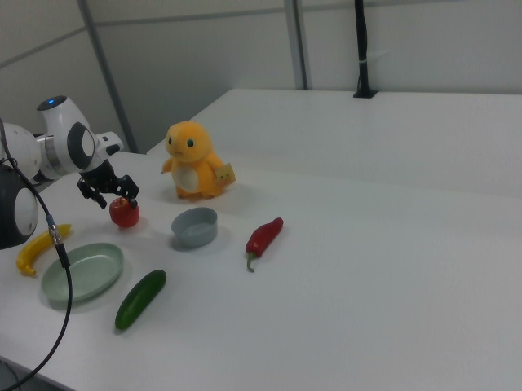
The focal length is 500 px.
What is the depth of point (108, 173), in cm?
122.6
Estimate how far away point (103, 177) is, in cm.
121.8
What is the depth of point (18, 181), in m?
0.702
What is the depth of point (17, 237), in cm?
68.6
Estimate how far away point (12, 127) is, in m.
0.815
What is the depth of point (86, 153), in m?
1.062
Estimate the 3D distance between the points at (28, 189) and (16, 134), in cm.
14.2
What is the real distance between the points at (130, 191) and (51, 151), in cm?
25.9
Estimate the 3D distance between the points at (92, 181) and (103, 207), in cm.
13.9
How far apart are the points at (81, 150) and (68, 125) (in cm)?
6.4
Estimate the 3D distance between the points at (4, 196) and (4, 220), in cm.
3.2
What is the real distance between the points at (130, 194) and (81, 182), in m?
0.132
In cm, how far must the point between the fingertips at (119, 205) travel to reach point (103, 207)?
4.5
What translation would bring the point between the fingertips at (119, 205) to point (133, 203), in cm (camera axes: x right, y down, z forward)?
4.5, -0.7, -3.1
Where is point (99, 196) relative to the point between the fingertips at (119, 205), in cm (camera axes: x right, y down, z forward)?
-4.9, -2.4, -1.0
